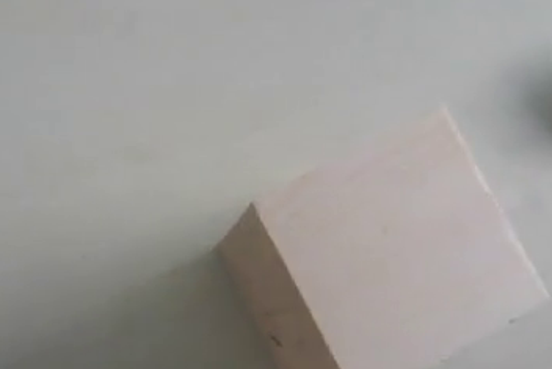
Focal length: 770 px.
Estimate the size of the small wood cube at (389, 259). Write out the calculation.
Physical span ≈ 9.9 cm
Endpoints: (261, 328), (495, 204)
Span in the image = √((495 − 261)² + (328 − 204)²) = 265 px
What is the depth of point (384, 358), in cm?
25.2
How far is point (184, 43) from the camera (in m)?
0.340
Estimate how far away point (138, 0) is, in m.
0.339
